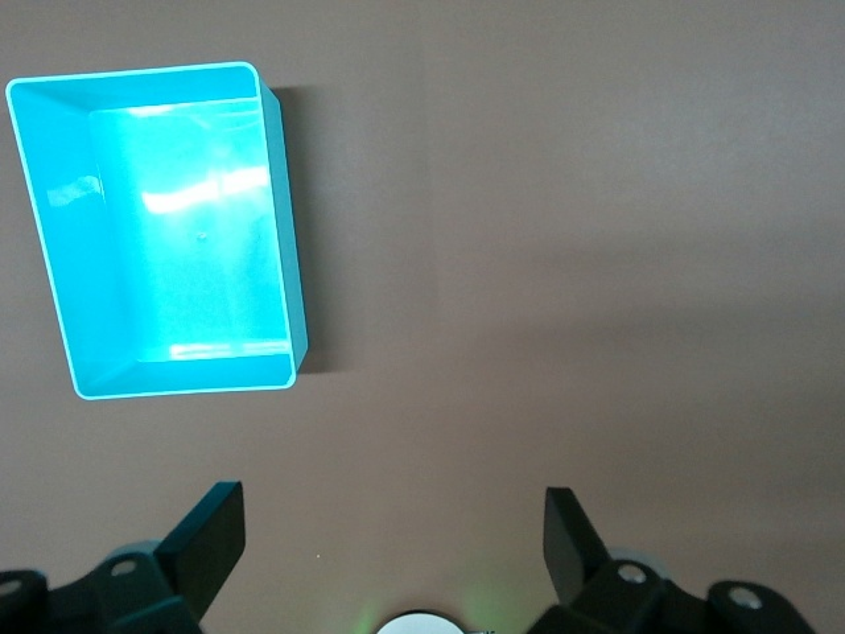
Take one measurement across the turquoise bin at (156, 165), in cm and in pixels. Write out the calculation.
True size ≈ 32.3 cm
Edges: (139, 71), (177, 392)
Size in the image = √((177 − 139)² + (392 − 71)²) = 323 px
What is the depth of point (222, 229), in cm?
60.3
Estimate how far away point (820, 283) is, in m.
0.613
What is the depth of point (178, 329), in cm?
63.1
